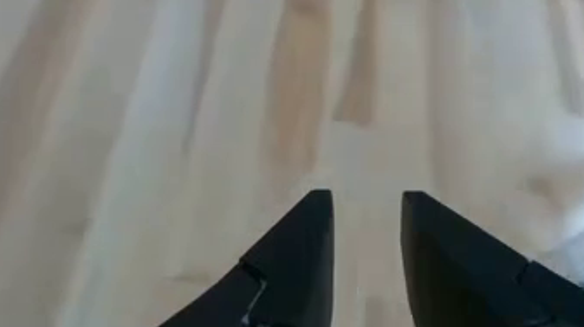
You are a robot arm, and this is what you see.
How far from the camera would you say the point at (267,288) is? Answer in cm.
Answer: About 6.8 cm.
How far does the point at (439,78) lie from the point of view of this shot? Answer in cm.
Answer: About 48.3 cm.
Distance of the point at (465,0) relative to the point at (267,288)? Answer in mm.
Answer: About 537 mm.
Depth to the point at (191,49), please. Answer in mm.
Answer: About 416 mm.
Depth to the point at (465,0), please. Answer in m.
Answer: About 0.544 m.
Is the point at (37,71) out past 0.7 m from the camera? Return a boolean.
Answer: False
